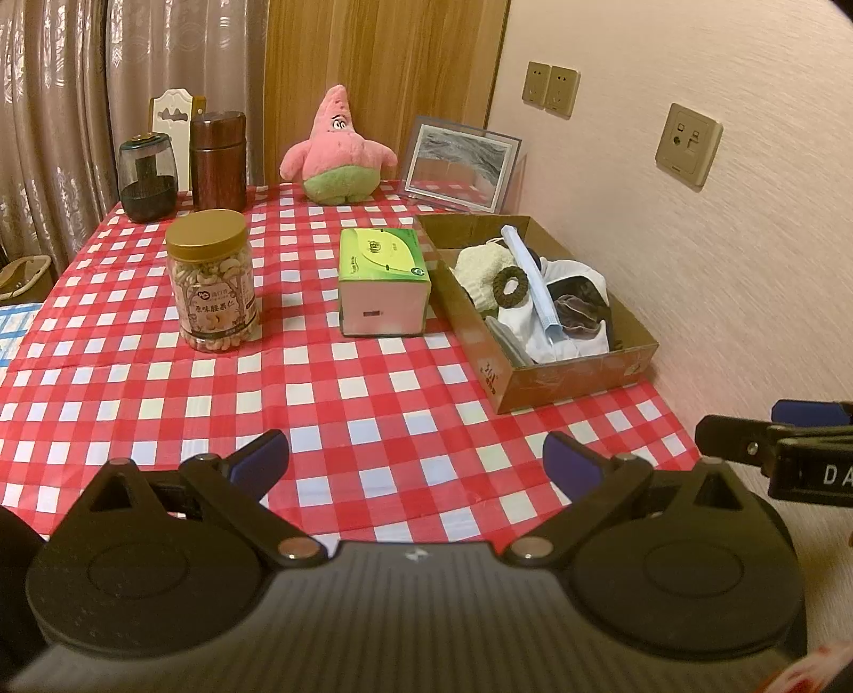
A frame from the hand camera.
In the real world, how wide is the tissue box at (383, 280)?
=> 98 mm.
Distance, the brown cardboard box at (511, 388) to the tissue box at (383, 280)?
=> 173 mm.
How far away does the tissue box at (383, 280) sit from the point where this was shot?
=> 419 mm.
